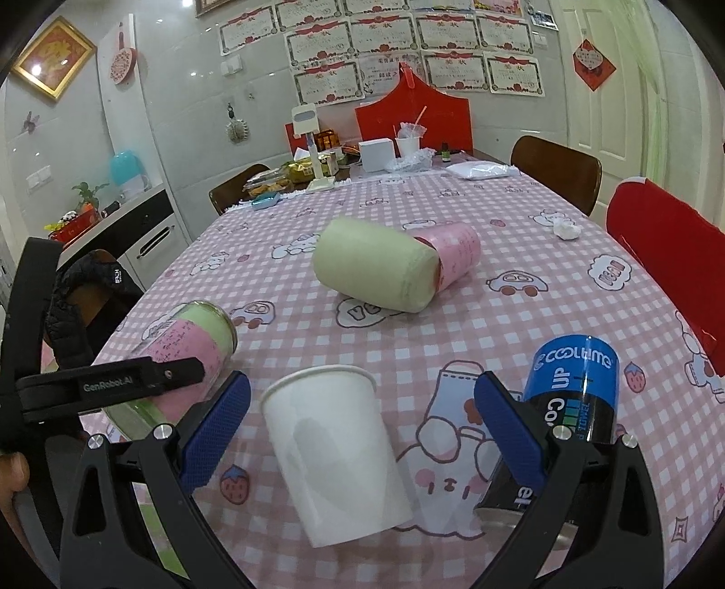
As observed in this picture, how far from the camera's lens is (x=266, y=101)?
3.145 feet

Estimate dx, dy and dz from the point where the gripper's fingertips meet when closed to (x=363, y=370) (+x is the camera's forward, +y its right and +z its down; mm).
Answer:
(26, 0, 6)

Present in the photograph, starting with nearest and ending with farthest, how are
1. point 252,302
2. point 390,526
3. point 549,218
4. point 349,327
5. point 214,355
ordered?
point 390,526 → point 214,355 → point 349,327 → point 252,302 → point 549,218

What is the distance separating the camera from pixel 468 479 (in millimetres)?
137

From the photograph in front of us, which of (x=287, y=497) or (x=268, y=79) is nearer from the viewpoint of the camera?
(x=287, y=497)

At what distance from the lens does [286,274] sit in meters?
0.370

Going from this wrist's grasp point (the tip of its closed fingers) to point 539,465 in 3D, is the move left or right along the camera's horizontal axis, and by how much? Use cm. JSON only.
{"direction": "right", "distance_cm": 5.2}

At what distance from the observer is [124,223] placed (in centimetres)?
92.0

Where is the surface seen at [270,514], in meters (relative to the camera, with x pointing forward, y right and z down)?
(0.135, -0.059, 0.143)

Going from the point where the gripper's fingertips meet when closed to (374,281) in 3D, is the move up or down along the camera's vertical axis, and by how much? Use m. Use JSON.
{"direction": "up", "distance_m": 0.049}

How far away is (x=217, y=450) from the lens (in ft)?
0.258

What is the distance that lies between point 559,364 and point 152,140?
5.676 feet

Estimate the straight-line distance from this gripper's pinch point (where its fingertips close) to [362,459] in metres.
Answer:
0.042

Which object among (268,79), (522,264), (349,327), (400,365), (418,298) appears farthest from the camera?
(268,79)

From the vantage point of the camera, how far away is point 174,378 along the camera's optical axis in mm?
143

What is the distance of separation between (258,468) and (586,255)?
433mm

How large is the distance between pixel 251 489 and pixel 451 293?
0.253m

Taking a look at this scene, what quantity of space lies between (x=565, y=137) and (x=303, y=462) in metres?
1.554

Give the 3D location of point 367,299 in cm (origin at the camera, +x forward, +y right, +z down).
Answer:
(26.8, 0.6, 0.4)

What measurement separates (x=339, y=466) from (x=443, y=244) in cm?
20.9

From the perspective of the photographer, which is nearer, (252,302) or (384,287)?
(384,287)

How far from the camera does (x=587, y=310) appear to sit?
0.217 meters

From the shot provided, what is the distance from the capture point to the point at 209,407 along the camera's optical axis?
0.271 feet

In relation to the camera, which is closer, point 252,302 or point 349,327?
point 349,327

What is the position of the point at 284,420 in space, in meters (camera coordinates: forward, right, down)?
(0.129, -0.039, 0.063)

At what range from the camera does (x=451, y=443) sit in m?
0.159

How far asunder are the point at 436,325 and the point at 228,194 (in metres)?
0.791
